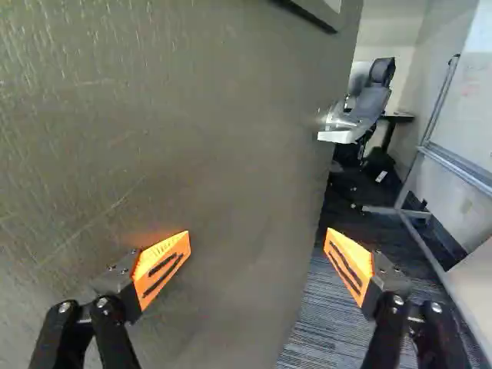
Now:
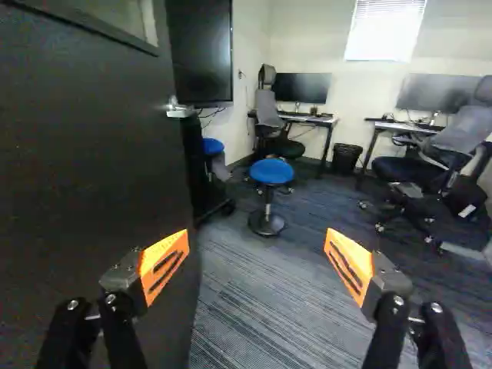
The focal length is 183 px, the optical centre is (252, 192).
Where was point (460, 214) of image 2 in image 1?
[376, 179]
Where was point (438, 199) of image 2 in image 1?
[360, 170]
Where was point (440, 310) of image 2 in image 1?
on the gripper
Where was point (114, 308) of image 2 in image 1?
on the gripper
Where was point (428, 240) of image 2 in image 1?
[353, 206]
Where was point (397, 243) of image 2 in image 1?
[329, 214]
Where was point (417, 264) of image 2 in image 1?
[345, 228]
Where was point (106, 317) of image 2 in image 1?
on the gripper
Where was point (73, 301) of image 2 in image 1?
on the gripper
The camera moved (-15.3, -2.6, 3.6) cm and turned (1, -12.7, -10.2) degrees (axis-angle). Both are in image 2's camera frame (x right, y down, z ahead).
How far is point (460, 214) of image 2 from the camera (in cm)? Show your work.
Match in image 1: (376, 179)
Lens distortion: too large to triangulate
Estimated depth ≈ 179.1 cm
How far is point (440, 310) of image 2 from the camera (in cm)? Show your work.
Match in image 1: it moves with the camera, so can't triangulate
Estimated depth ≈ 9.6 cm
